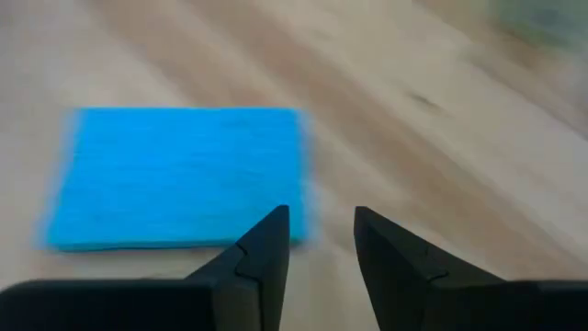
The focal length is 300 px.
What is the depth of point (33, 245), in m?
0.122
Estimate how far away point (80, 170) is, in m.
0.130
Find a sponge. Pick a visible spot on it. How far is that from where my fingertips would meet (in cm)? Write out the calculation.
Where the fingertips would meet: at (322, 219), depth ≈ 10.9 cm
Sponge: at (178, 176), depth ≈ 13.3 cm
Ahead = object depth - fingertip depth = 13.3 - 10.9 = 2.4 cm
Right of the fingertips ≈ -6.2 cm
Down from the fingertips ≈ -1.5 cm
Straight-line distance = √(ahead² + right² + down²) = √(2.4² + (-6.2)² + (-1.5)²) = 6.8 cm
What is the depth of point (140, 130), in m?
0.141
